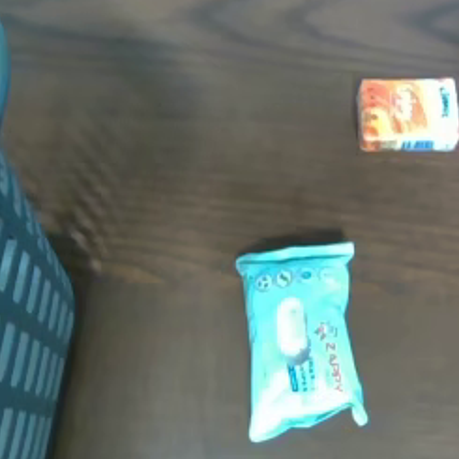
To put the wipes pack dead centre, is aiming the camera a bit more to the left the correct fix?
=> no
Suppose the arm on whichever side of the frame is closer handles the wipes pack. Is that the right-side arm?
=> yes
